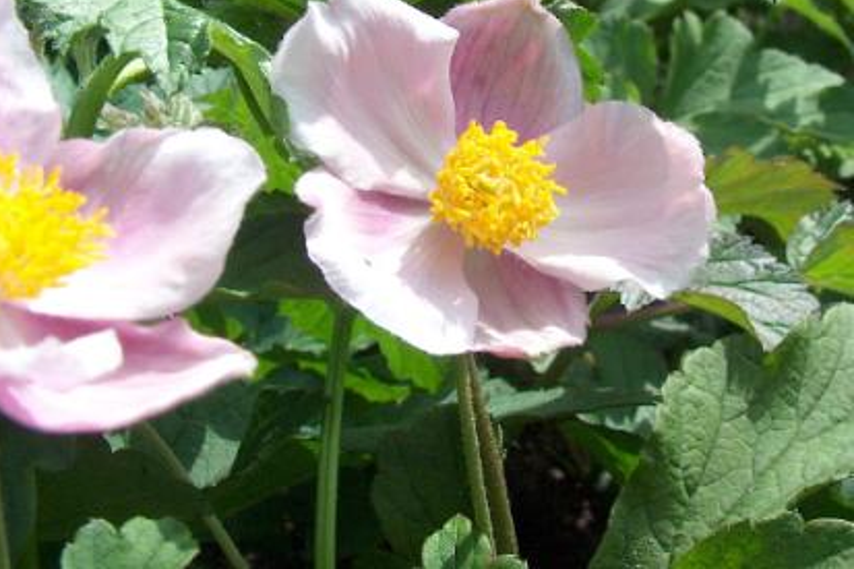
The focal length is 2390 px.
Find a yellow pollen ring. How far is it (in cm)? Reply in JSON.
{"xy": [11, 224], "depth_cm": 29.7}
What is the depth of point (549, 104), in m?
0.354
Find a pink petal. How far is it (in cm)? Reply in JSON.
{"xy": [131, 383], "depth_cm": 28.2}
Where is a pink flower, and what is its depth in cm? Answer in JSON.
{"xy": [480, 174], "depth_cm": 33.9}
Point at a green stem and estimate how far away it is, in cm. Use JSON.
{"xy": [493, 470], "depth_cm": 35.9}
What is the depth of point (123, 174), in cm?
30.9
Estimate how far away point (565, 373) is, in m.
0.456
